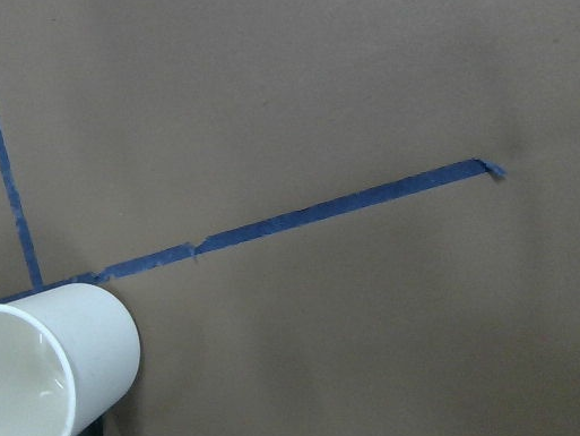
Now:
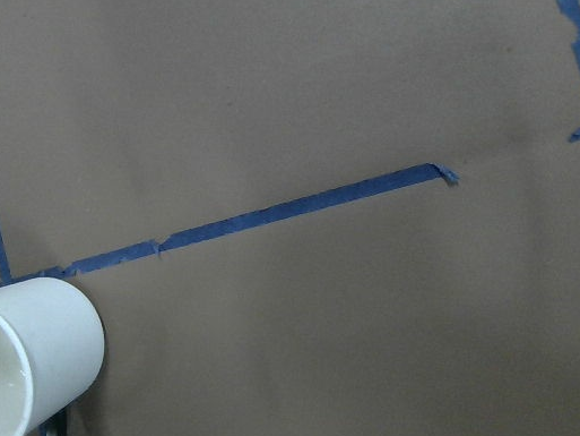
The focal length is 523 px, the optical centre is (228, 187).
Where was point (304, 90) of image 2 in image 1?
[342, 87]
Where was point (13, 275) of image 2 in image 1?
[44, 282]
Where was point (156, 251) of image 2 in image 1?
[192, 255]
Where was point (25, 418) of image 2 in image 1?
[68, 426]
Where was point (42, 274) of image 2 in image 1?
[75, 280]
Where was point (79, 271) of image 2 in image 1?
[113, 276]
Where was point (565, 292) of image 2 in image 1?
out of view
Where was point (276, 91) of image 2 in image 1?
[312, 88]
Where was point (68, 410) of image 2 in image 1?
[103, 418]
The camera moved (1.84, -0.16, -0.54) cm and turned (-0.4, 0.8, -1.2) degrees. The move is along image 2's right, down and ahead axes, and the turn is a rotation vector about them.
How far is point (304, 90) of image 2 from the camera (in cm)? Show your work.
Match in image 1: (342, 87)
Lens distortion: small
With the camera's turn undone = (342, 87) rotated by (0.4, -0.8, 1.2) degrees = (337, 86)
Disparity in x = 337 - 304 = 33 px
Pixels from centre = 337 - 228 = 109 px
Depth = (focal length × move right - pixels from centre × move ahead) / disparity = (523 × 1.84 - 109 × (-0.54)) / 33 = (962.32 - (-58.86)) / 33 = 1021.18 / 33 = 30.9 cm
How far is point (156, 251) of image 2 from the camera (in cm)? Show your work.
Match in image 1: (192, 255)
Lens distortion: small
With the camera's turn undone = (192, 255) rotated by (0.4, -0.8, 1.2) degrees = (183, 251)
Disparity in x = 183 - 156 = 27 px
Pixels from centre = 183 - 228 = -45 px
Depth = (focal length × move right - pixels from centre × move ahead) / disparity = (523 × 1.84 - (-45) × (-0.54)) / 27 = (962.32 - 24.3) / 27 = 938.02 / 27 = 34.7 cm
